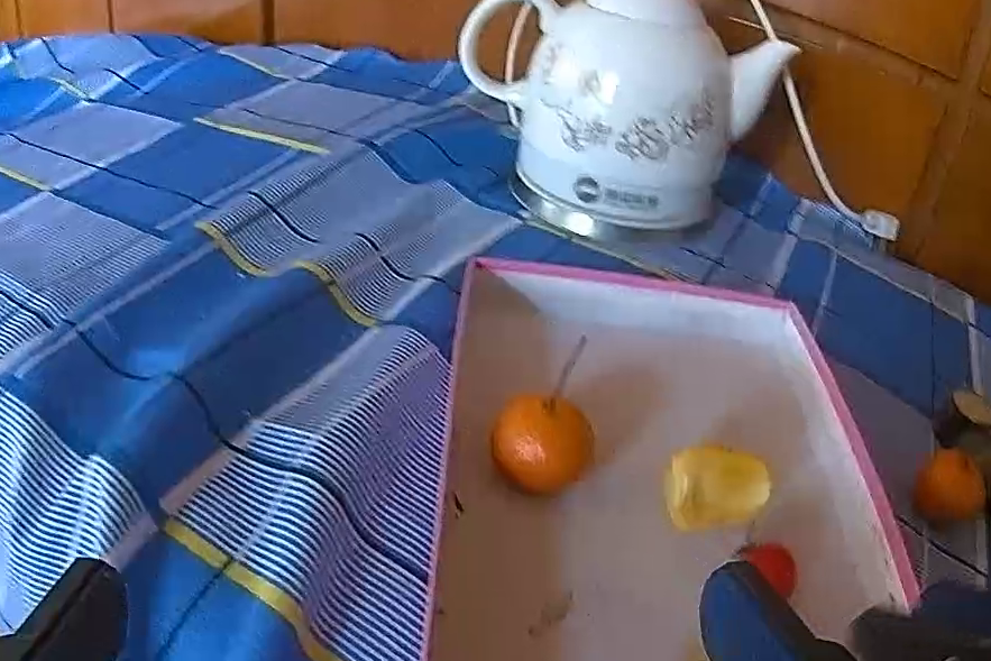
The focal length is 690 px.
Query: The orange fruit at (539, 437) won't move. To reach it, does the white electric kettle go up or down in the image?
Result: Down
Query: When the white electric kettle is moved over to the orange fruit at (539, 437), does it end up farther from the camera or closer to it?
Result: Closer
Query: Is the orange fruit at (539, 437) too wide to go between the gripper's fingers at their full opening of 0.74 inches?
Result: Yes
